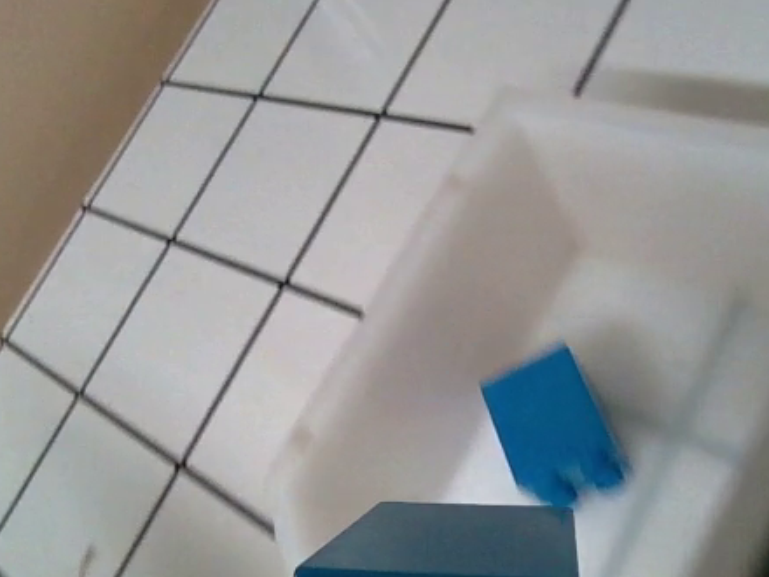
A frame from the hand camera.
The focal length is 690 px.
> Does moving the lighter blue lego near (x=553, y=424) to the image centre require decreasing its x-coordinate?
yes
> If this photo were cut into a left photo and a right photo, which one, left or right, would the lighter blue lego near (x=553, y=424) mostly fit into?
right
